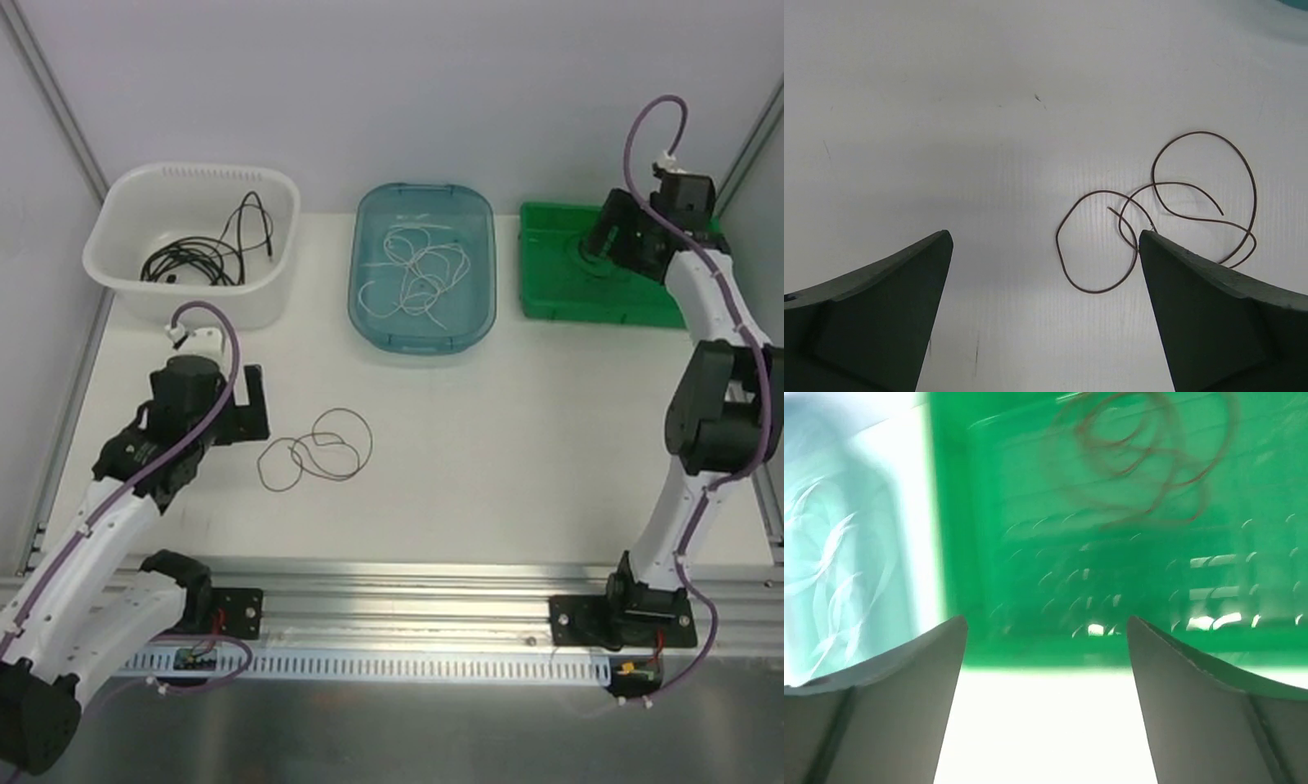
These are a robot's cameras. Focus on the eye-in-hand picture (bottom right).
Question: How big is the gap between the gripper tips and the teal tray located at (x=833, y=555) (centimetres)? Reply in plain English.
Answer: The distance from the fingertips to the teal tray located at (x=833, y=555) is 36.2 cm.

